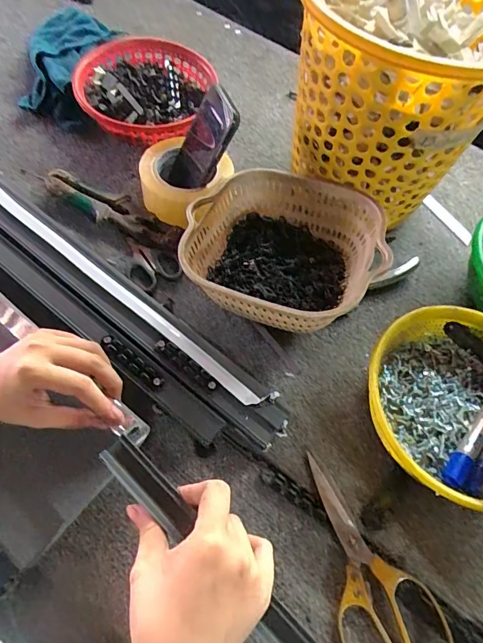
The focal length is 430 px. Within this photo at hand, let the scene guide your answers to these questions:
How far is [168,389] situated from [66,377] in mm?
109

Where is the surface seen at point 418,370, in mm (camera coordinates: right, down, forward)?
(188, 52, 453)

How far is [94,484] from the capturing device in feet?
1.253

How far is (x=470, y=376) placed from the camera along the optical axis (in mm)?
448

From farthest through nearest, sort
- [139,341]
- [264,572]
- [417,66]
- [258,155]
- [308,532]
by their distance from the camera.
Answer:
[258,155] > [139,341] > [308,532] > [417,66] > [264,572]

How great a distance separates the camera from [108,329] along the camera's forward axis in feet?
1.468

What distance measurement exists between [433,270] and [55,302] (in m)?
0.455

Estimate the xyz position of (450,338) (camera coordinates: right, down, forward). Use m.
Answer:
(0.225, 0.019, 0.460)

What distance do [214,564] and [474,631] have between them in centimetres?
26.1

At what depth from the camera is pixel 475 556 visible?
390 millimetres

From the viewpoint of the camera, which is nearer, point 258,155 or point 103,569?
point 103,569

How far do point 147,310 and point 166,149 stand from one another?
0.221 metres

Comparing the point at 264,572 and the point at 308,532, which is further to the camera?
the point at 308,532

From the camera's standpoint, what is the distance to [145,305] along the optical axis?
1.501 feet

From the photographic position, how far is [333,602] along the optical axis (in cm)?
36.2

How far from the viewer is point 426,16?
0.395 m

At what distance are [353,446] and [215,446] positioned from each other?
0.139m

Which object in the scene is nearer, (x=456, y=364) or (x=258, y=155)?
(x=456, y=364)

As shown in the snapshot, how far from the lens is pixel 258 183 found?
51.2 centimetres

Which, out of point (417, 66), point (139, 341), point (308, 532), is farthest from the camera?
point (139, 341)

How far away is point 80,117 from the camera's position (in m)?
0.623

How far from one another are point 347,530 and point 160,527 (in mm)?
172

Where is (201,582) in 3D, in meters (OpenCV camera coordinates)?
(-0.024, 0.154, 0.252)
